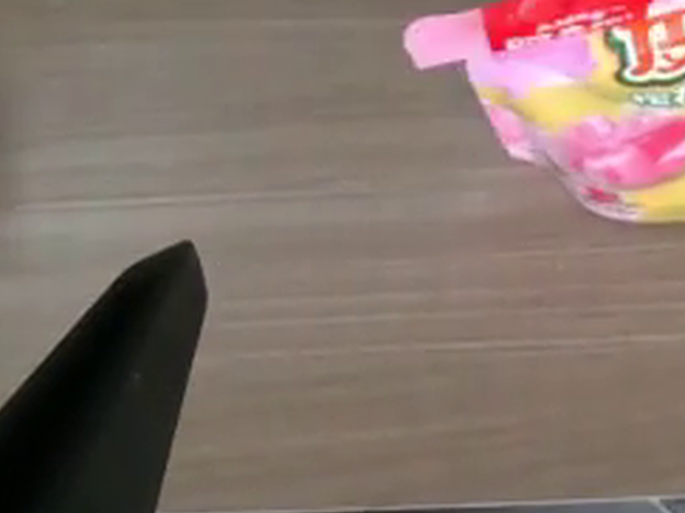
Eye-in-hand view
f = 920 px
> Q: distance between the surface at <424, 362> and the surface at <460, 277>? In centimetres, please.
3.7
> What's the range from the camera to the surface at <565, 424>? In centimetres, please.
35.4
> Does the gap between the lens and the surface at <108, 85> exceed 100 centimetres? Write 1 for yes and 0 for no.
0
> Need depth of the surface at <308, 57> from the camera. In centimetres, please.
39.9
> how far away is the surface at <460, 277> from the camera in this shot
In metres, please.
0.371
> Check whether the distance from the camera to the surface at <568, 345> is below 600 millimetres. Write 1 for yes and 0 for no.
1
